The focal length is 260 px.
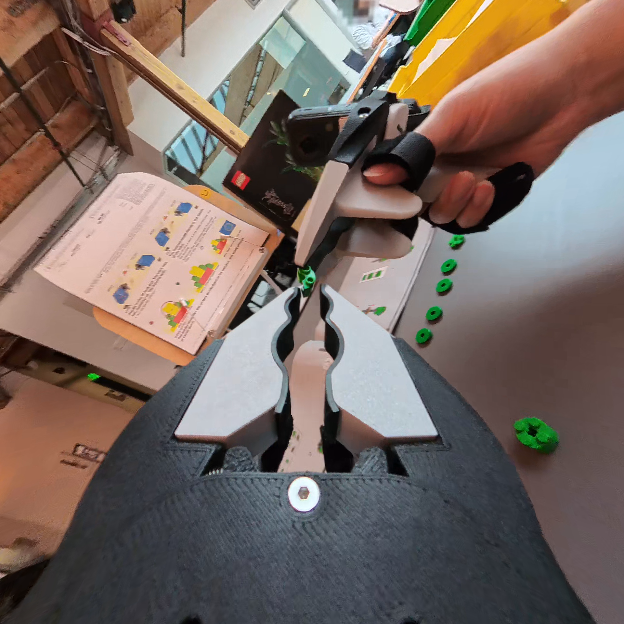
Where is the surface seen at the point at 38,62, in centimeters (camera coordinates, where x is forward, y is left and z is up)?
(268.8, 280.8, 256.5)

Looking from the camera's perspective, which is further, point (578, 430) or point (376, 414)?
point (578, 430)

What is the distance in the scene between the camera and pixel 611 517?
113 mm

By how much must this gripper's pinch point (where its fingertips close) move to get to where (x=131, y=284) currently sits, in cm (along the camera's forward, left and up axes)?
(33.9, 33.9, 3.8)

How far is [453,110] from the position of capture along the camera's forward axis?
14.1 cm

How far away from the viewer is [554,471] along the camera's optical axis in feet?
0.44

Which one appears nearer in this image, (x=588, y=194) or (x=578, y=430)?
(x=578, y=430)

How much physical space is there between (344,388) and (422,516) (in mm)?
34

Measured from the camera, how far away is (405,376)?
0.262 ft

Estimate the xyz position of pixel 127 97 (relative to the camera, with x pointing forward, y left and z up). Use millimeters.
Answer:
(3250, 2290, 2661)

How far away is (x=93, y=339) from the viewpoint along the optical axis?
148.61 inches

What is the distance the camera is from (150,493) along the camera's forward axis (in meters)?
0.05

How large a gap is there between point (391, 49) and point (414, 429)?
505.8cm

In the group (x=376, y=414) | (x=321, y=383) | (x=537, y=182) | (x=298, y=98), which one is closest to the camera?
(x=376, y=414)

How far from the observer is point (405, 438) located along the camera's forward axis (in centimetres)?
6.4

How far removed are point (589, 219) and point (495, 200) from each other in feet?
0.28

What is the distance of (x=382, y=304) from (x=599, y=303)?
7.64 inches

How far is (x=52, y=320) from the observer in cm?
358.4

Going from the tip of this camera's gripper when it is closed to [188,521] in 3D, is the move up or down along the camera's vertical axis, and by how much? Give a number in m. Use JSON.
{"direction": "down", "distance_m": 0.052}

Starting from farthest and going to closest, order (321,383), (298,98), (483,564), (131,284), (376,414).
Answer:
(298,98)
(131,284)
(321,383)
(376,414)
(483,564)

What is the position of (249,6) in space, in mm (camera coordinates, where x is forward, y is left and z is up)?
(4503, 1070, 5257)

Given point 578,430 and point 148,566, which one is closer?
point 148,566

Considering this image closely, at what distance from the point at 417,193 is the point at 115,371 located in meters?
4.84

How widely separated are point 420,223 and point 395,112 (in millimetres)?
208

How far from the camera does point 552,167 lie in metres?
0.23

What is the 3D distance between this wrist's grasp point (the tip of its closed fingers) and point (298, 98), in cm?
620.4

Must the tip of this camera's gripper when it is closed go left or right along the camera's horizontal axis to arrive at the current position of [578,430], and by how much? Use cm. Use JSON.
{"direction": "right", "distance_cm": 13.8}
